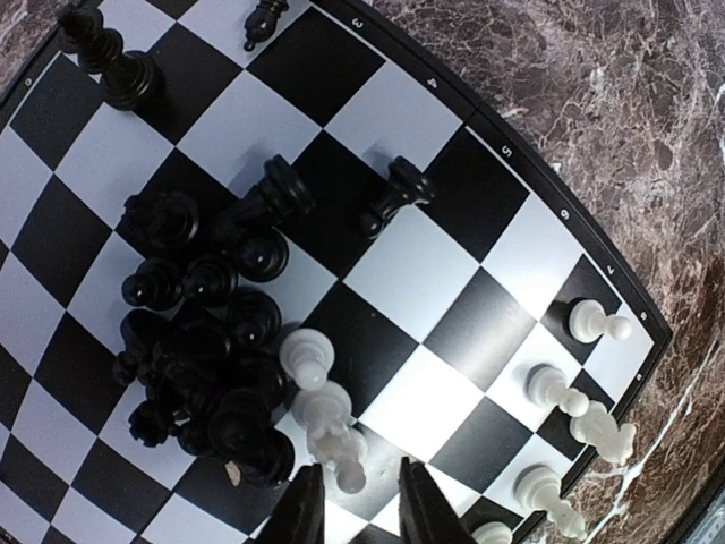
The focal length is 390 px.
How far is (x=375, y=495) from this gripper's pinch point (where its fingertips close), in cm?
3.9

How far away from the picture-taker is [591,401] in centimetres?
13.0

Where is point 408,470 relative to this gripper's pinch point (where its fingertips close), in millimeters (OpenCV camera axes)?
(11, -6, -7)

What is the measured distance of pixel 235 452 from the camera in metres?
0.074

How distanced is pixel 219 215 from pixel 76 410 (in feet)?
0.280

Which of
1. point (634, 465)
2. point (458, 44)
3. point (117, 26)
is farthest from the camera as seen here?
point (634, 465)

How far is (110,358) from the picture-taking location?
0.105 m

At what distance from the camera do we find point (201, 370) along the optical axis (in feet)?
0.280

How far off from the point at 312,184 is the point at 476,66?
84 millimetres

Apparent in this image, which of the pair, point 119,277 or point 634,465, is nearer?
point 119,277

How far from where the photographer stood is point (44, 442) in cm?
10.3

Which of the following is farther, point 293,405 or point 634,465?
point 634,465

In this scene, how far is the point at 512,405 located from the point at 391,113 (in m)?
0.108

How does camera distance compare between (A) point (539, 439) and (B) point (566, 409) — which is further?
(A) point (539, 439)

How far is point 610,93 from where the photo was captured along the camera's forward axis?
5.59 inches

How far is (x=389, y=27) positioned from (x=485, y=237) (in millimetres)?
76

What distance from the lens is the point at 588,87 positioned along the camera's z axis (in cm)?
14.0

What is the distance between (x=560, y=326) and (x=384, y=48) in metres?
0.114

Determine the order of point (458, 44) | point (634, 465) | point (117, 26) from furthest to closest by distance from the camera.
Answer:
1. point (634, 465)
2. point (458, 44)
3. point (117, 26)

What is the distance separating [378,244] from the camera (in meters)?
0.115

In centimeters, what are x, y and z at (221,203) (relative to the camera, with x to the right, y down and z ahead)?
(-3.8, -2.0, 10.7)

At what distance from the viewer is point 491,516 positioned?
131mm

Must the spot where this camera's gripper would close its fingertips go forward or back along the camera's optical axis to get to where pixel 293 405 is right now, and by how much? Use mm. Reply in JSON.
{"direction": "forward", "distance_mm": 18}

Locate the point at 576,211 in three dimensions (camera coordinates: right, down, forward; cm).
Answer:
(8.1, -2.3, 12.4)

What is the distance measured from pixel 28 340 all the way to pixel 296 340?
9.6cm

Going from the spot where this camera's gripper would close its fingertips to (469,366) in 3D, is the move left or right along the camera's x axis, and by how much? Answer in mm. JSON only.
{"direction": "right", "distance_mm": 36}

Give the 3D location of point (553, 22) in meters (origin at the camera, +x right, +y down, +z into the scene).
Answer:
(0.091, -0.114, 0.135)
